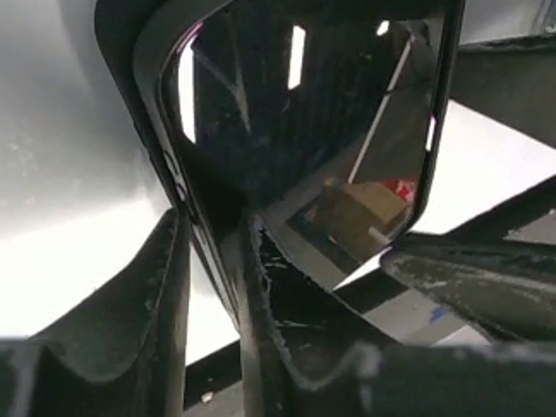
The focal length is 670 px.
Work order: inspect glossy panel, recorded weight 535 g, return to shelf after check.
1. Along the viewing direction, how far away is point <435, 306> (centimeters)? No need to be exact. Number only.
38
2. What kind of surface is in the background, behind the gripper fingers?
A pale surface with dark strips
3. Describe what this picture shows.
Dark gripper fingers are close to a shiny, black-edged panel that reflects ceiling lights and a brown cardboard box.
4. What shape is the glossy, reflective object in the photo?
It looks like a flat panel with straight sides and rounded corners.
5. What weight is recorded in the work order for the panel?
The recorded weight is 535 g.
